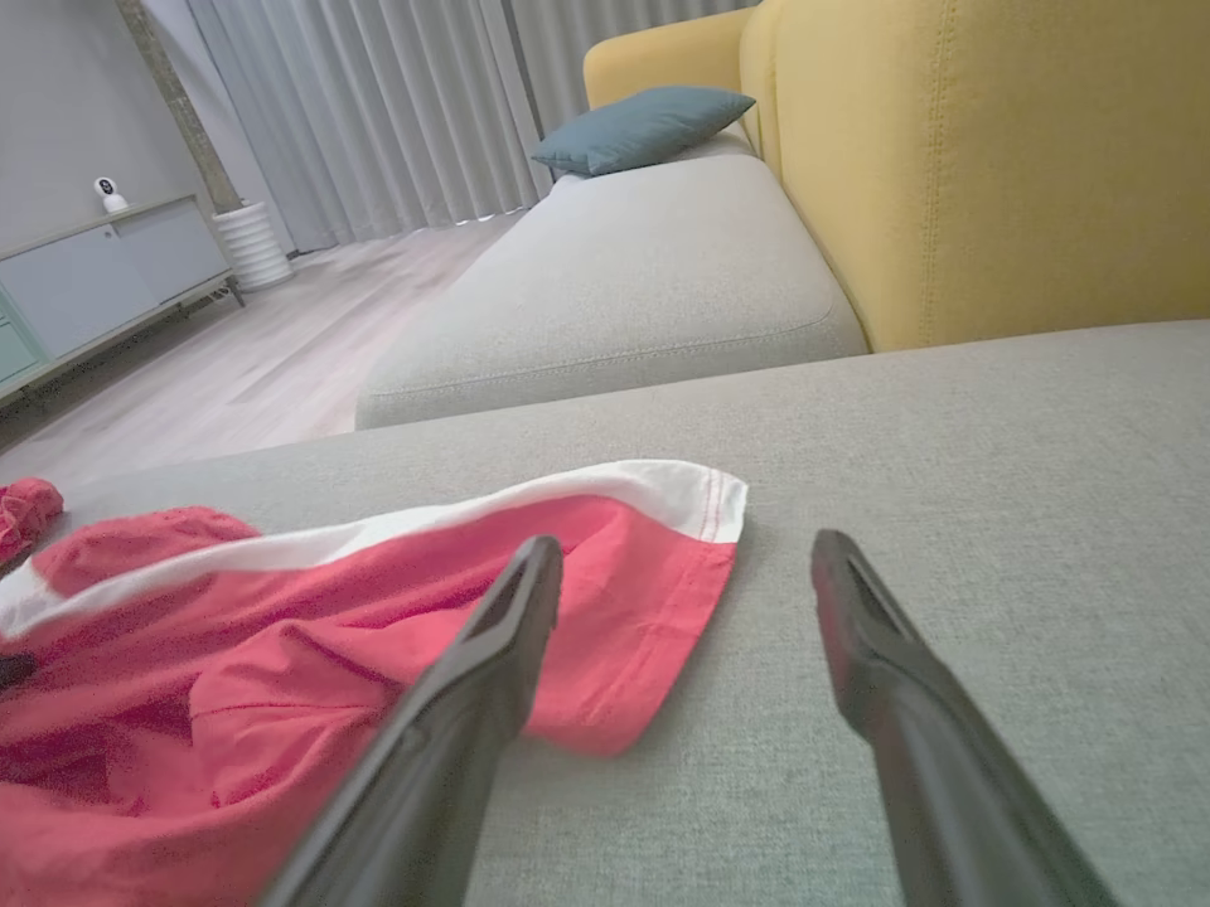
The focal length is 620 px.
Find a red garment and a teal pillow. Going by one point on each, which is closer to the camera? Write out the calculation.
Red garment: pixel (164, 640), depth: about 22.7 cm
Teal pillow: pixel (623, 136), depth: about 151.3 cm
Compare the depths: 22.7 < 151.3
Closer: red garment
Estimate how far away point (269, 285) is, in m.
3.103
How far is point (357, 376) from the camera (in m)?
1.730
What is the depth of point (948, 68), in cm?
43.6
